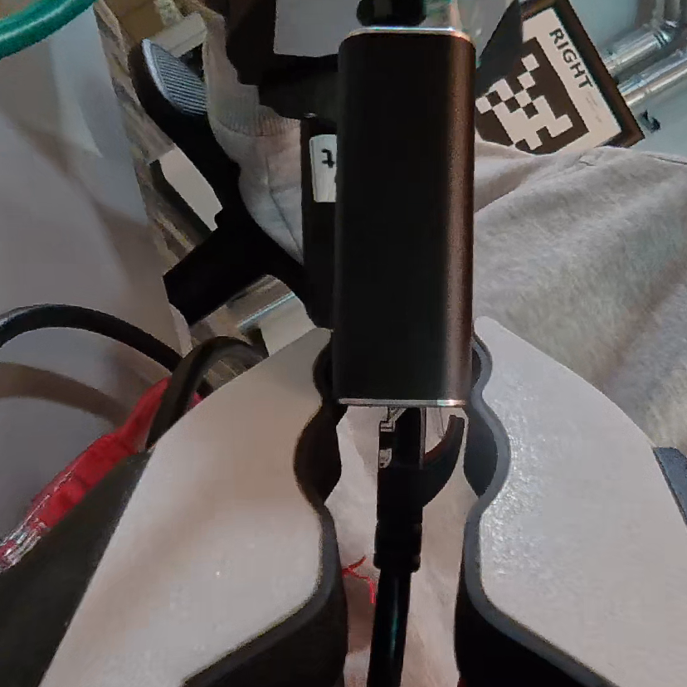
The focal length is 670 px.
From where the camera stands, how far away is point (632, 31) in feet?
10.845

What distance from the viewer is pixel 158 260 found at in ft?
1.021

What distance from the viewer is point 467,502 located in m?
0.323

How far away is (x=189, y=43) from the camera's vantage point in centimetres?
336.3

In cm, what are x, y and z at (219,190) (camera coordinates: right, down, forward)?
(-7.0, -8.8, 41.0)

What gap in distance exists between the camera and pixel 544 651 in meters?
0.064

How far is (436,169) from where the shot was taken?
0.104 m

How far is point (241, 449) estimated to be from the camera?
0.315 ft

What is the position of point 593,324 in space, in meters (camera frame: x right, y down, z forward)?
(0.136, -0.009, 0.350)

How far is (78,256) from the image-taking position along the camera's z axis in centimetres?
23.8

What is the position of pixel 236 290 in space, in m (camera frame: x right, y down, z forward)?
(-0.070, -0.034, 0.467)

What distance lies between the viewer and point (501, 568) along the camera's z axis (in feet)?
0.241
